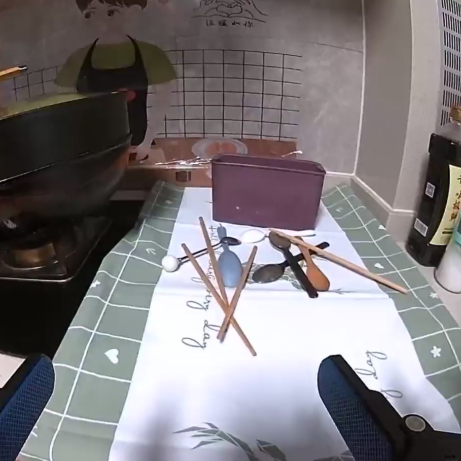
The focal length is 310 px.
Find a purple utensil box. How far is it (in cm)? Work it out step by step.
Position in the image: (268, 196)
Opposite edges: (211, 187), (321, 197)
Size in pixels = sqrt((321 - 211)**2 + (197 - 187)**2) = 110 px
True size ~ 18.2 cm
Distance from the camera = focal length * true size / size in pixels = 310 * 18.2 / 110 = 51.3 cm
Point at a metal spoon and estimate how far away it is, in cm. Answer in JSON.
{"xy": [268, 272], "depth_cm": 40.6}
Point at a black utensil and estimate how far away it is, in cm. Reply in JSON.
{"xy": [297, 270], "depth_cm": 39.7}
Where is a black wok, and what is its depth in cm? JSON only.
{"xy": [27, 168], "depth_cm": 28.2}
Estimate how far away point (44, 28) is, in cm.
50.5
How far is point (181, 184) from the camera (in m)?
0.676
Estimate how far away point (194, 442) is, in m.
0.209
